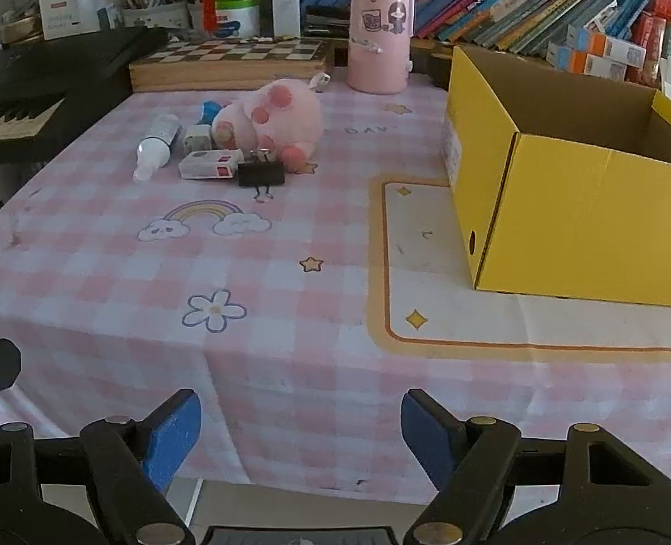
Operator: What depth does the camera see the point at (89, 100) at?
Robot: about 550 mm
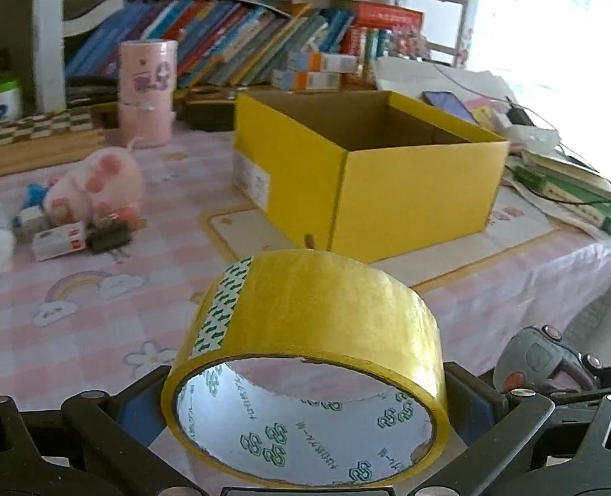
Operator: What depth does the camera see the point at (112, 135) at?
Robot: about 670 mm
